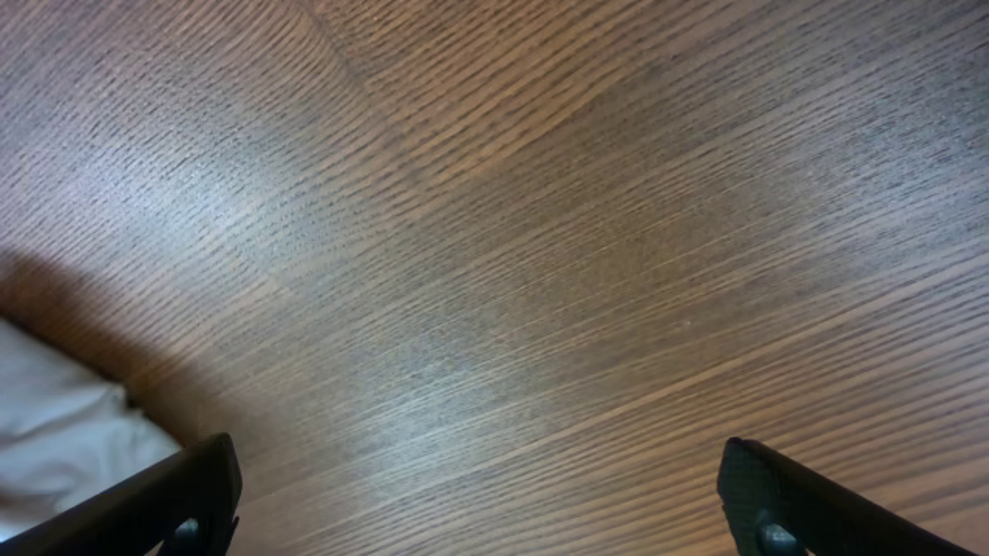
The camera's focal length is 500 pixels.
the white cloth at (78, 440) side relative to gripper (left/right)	Left
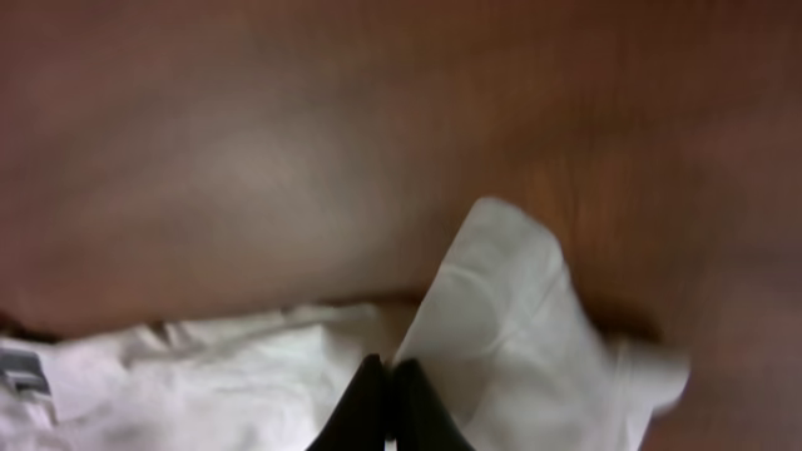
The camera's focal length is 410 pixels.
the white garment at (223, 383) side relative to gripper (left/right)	Left
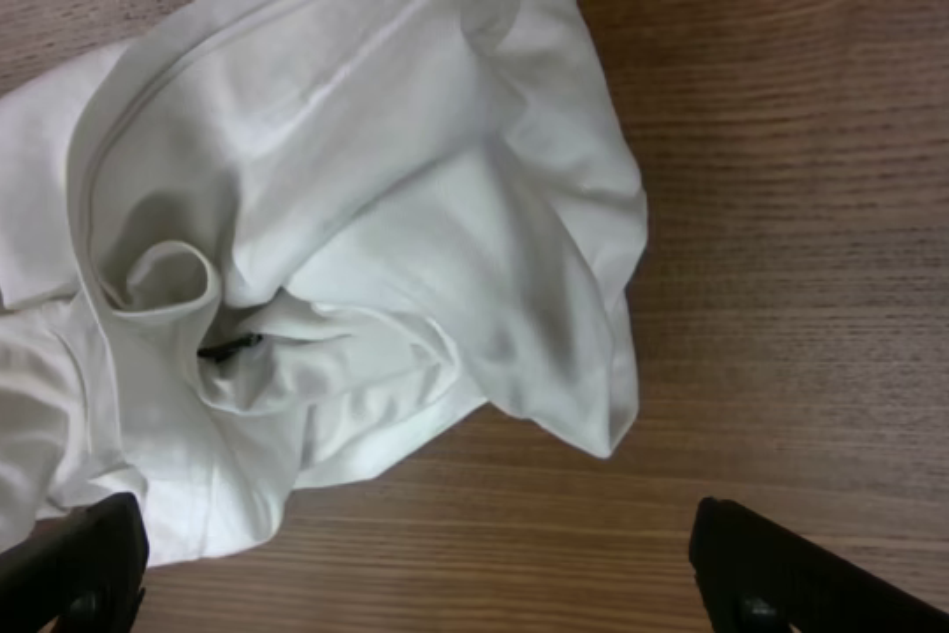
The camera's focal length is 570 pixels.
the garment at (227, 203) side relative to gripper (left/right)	Left
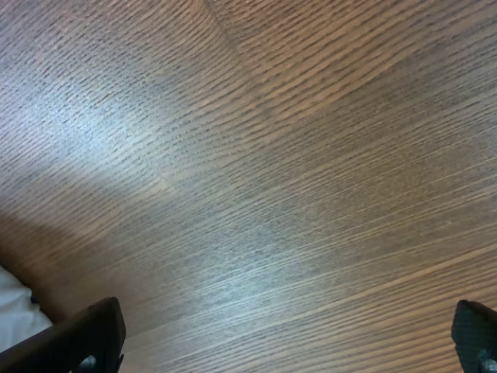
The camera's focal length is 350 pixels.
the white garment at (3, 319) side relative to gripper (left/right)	Left
